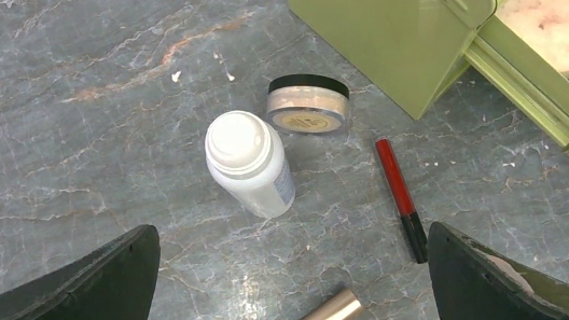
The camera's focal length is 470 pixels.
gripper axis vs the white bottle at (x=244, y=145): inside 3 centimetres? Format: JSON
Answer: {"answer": false}
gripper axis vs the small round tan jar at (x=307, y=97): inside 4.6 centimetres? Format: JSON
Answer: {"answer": false}
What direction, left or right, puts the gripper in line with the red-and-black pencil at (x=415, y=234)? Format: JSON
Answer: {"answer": "right"}
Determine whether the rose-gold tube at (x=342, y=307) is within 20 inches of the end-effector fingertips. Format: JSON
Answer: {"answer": true}
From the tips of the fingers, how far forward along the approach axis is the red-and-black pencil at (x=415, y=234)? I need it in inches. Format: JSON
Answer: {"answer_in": 4.3}
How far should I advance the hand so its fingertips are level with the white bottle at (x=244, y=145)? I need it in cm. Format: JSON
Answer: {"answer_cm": 7.7}
